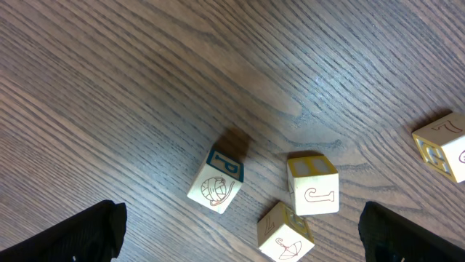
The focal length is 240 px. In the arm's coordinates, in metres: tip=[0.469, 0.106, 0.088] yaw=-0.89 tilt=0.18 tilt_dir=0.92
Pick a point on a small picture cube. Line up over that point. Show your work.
Small picture cube: pixel (219, 180)
Spot straight below the gripper: (237, 141)
Offset right in the picture ≈ -0.011 m
Offset up in the picture ≈ -0.018 m
Picture right, in the arm's axes = (cos(yaw), sin(yaw)) = (cos(-0.89), sin(-0.89)) = (0.629, -0.777)
Picture up, in the arm's axes = (-sin(yaw), cos(yaw)) = (0.777, 0.629)
Move = offset right × picture right + offset up × picture up = -0.011 × (0.629, -0.777) + (-0.018) × (0.777, 0.629) = (-0.021, -0.003) m
Target = tip + move = (0.469, 0.106) + (-0.021, -0.003) = (0.448, 0.103) m
Length of the move = √((-0.021)² + (-0.003)²) = 0.021 m
Lined up to begin with (within 0.02 m)? 0.021 ≥ 0.02, so no
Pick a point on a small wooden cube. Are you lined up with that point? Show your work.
Small wooden cube: pixel (312, 172)
Spot straight below the gripper: (237, 141)
Offset right in the picture ≈ 0.052 m
Offset up in the picture ≈ -0.012 m
Picture right, in the arm's axes = (cos(yaw), sin(yaw)) = (cos(-0.89), sin(-0.89)) = (0.629, -0.777)
Picture up, in the arm's axes = (-sin(yaw), cos(yaw)) = (0.777, 0.629)
Move = offset right × picture right + offset up × picture up = 0.052 × (0.629, -0.777) + (-0.012) × (0.777, 0.629) = (0.023, -0.048) m
Target = tip + move = (0.469, 0.106) + (0.023, -0.048) = (0.492, 0.058) m
Length of the move = √(0.023² + (-0.048)²) = 0.053 m
Lined up (within 0.02 m)? 0.053 ≥ 0.02, so no
